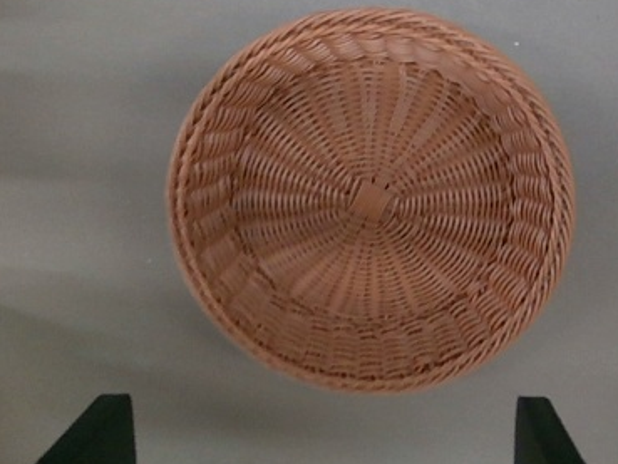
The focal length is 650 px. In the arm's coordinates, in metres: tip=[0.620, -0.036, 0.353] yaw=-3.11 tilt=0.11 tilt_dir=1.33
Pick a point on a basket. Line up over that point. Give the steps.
Basket: at (372, 198)
Going straight down, the gripper lands at: (372, 143)
Gap right in the picture ≈ 0.000 m
Gap up in the picture ≈ -0.044 m
Picture right, in the arm's axes = (cos(yaw), sin(yaw)) = (cos(-3.11), sin(-3.11)) = (-1.000, -0.032)
Picture up, in the arm's axes = (-sin(yaw), cos(yaw)) = (0.032, -1.000)
Move = gap right * picture right + gap up * picture up = 0.000 * (-1.000, -0.032) + (-0.044) * (0.032, -1.000) = (-0.001, 0.044) m
New position = tip + move = (0.620, -0.036) + (-0.001, 0.044) = (0.619, 0.008) m
Length of the move = sqrt((-0.001)^2 + 0.044^2) = 0.044 m
Lined up before moving (within 0.02 m)? 0.044 >= 0.02, so no
